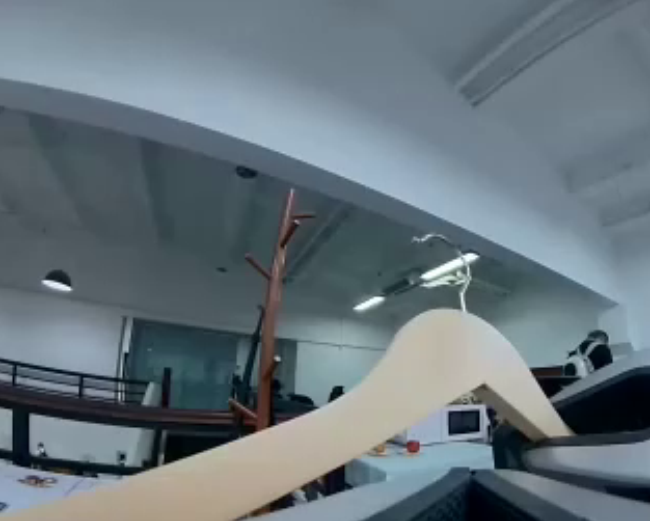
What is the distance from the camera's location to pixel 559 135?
189.5cm

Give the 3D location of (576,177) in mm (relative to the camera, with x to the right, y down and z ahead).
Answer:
(2021, -828, 2091)

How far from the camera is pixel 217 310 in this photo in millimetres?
4862

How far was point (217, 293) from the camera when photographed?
193.01 inches

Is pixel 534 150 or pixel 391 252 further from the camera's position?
pixel 391 252

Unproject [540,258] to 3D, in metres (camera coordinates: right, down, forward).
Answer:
(1.411, -0.064, 1.772)

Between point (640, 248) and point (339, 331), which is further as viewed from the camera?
point (339, 331)

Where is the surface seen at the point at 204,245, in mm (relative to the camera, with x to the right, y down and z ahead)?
(-1626, -216, 4566)

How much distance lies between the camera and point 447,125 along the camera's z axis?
5.759 feet

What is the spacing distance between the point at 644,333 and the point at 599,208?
1.316m

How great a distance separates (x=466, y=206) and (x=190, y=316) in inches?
167.88

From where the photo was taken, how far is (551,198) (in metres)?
1.966

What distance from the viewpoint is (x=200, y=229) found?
4.192m

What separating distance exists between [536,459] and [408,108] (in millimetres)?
1861

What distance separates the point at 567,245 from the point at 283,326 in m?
4.139

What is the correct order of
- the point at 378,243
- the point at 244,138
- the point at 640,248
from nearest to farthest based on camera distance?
1. the point at 244,138
2. the point at 640,248
3. the point at 378,243

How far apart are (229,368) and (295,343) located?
1.083 meters

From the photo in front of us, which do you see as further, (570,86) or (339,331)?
(339,331)

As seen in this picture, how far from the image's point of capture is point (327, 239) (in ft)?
13.689

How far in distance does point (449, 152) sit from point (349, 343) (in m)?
3.948

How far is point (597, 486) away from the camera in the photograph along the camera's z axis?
79 mm

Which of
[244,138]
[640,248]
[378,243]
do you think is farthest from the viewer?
[378,243]

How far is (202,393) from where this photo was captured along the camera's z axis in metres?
4.736
